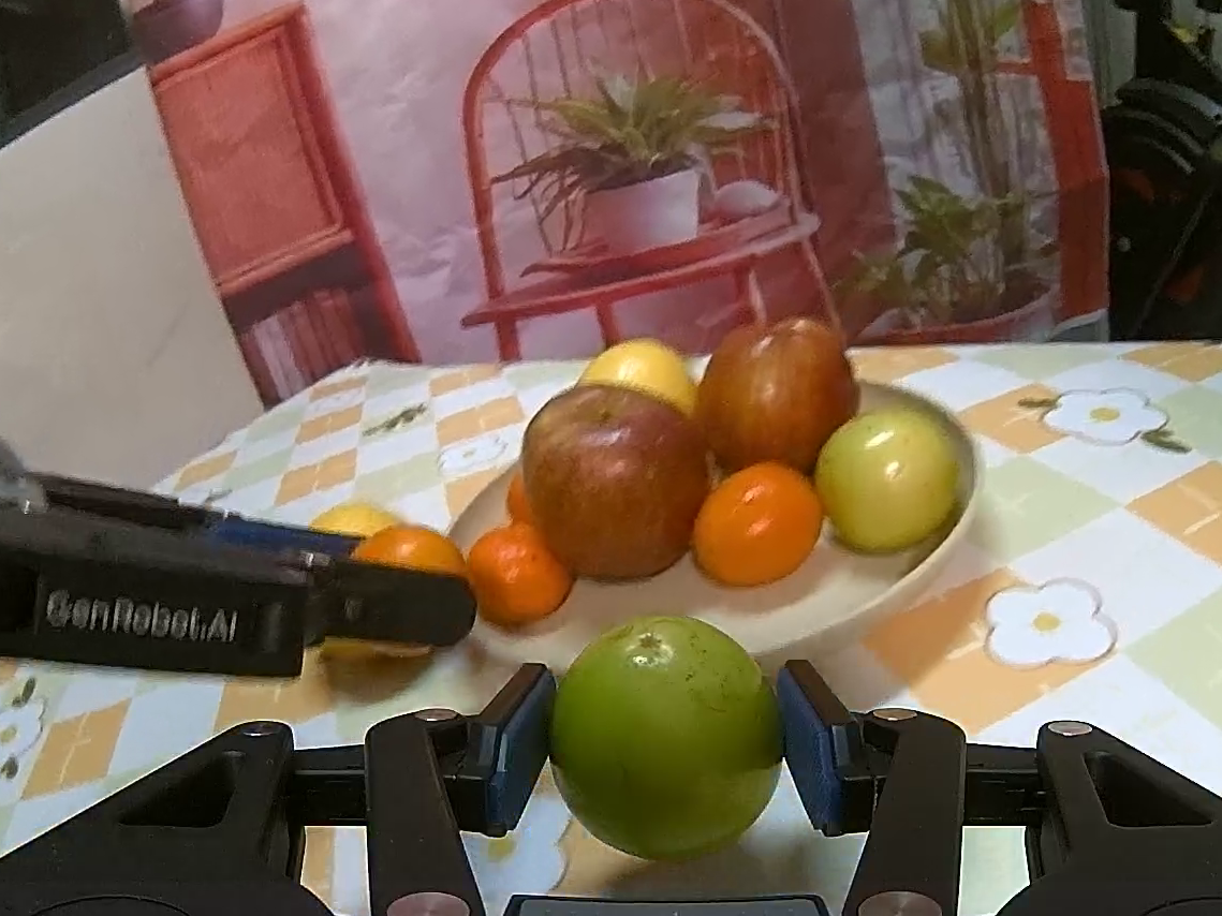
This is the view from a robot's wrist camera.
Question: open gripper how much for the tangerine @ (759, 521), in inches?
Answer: Side to side, the width of the tangerine @ (759, 521) is about 1.4 inches.

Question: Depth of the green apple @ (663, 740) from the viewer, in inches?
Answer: From where the picture was taken, the green apple @ (663, 740) is about 4.8 inches away.

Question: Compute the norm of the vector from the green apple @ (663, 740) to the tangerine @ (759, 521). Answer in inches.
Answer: The 3D distance between the green apple @ (663, 740) and the tangerine @ (759, 521) comes to 5.3 inches.

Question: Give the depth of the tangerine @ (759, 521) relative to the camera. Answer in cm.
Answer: The tangerine @ (759, 521) is at a depth of 24.9 centimetres.

